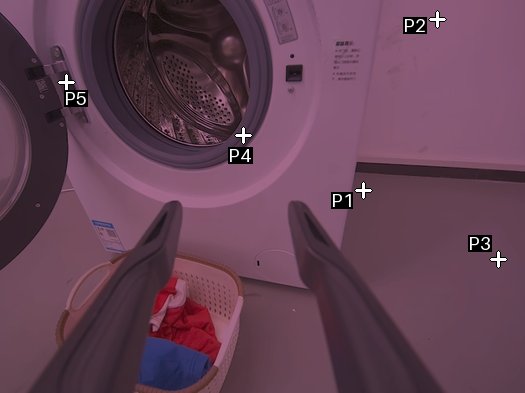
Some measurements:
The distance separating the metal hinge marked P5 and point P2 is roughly 93.6 cm.
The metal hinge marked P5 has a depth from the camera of 45.0 cm.
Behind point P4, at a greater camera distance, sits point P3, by 26.7 cm.
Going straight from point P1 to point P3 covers 39.6 cm.
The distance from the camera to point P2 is 77.0 cm.
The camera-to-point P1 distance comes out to 98.2 cm.
